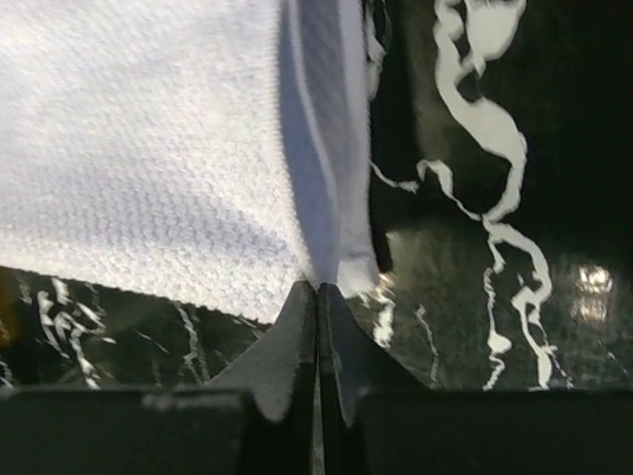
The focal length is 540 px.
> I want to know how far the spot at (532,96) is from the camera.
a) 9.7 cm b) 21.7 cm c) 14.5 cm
c
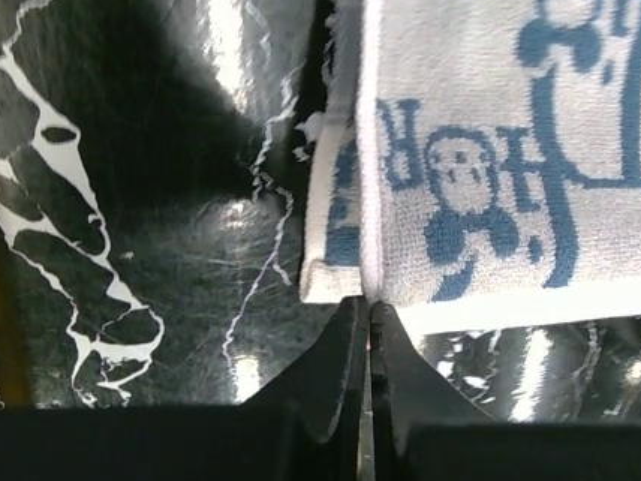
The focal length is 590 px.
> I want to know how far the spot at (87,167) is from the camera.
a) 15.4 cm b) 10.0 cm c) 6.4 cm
a
